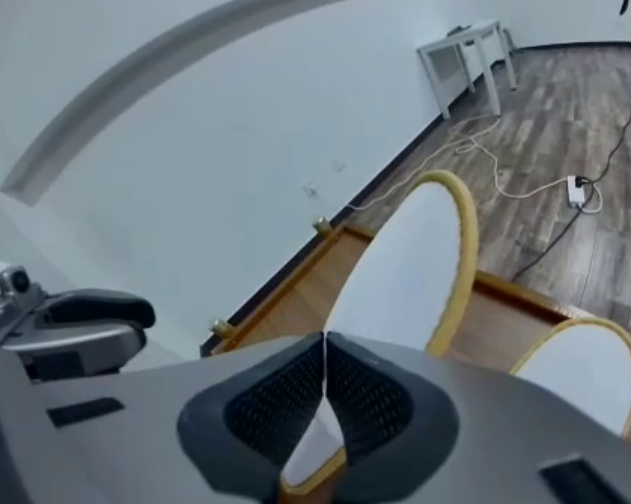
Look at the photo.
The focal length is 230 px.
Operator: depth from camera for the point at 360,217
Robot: 1.53 metres
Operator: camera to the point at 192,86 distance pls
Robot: 0.88 metres
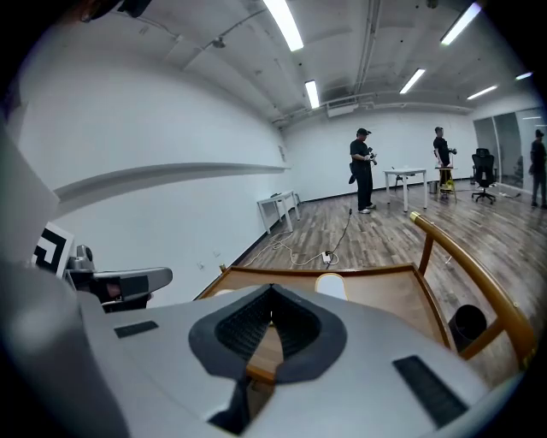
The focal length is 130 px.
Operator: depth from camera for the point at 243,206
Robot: 2.17 metres
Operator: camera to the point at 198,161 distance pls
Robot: 1.38 metres
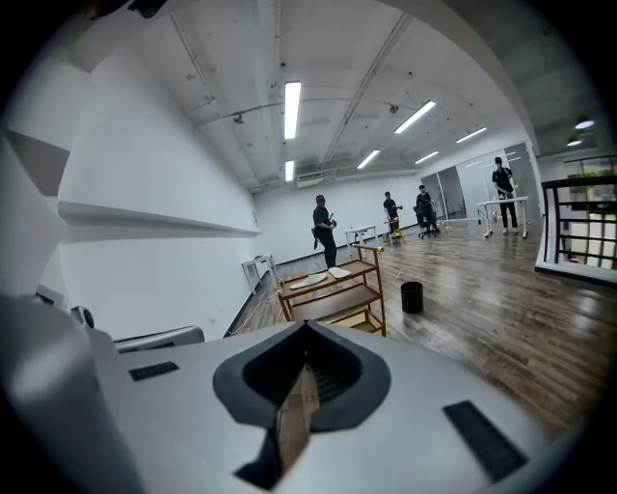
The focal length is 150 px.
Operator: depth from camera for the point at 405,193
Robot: 5.84 metres
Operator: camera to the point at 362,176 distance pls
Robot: 5.49 metres
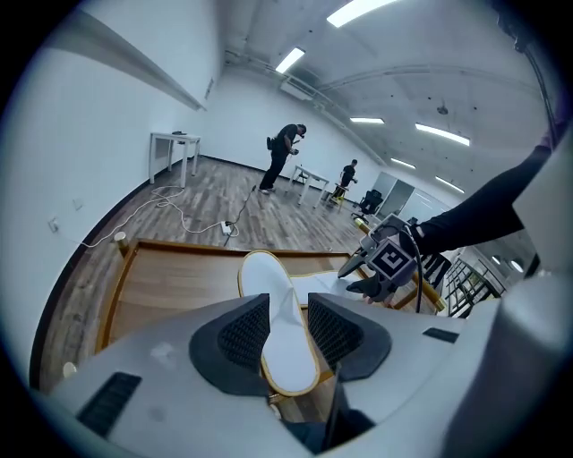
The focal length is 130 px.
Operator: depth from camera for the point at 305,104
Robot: 3.54 metres
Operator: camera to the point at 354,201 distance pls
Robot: 6.62 metres
